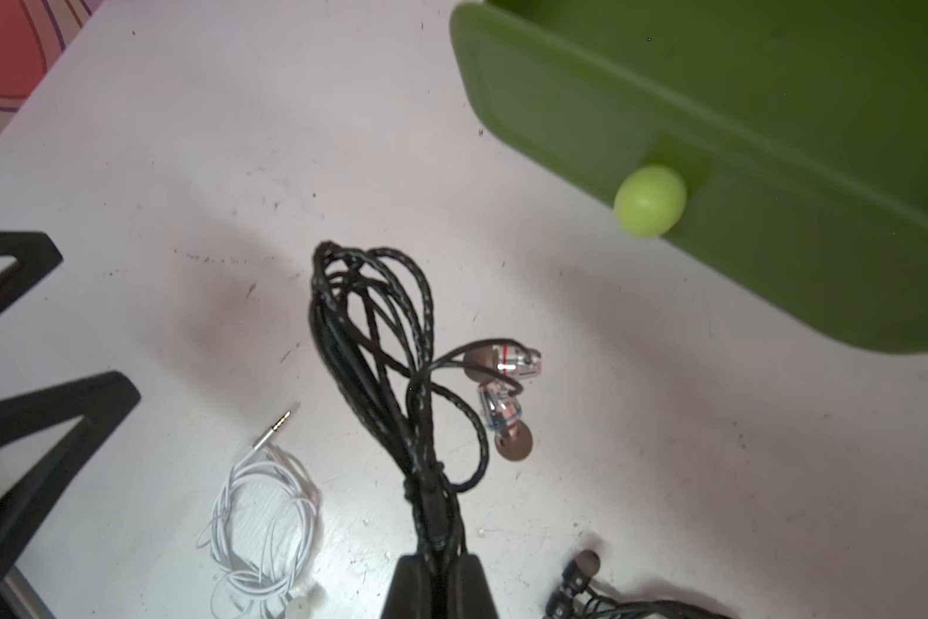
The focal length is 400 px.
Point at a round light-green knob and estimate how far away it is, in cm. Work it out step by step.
Location: (652, 192)
Edges: (627, 177), (674, 224)
Size in the image = √((674 - 627)² + (224 - 177)²) = 66 px
Actual size ≈ 2.4 cm
Distance from the camera = focal length × actual size / size in the image = 400 × 2.4 / 66 = 14.5 cm
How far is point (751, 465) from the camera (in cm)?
20.8
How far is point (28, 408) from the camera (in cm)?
12.6
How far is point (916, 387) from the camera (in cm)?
20.2
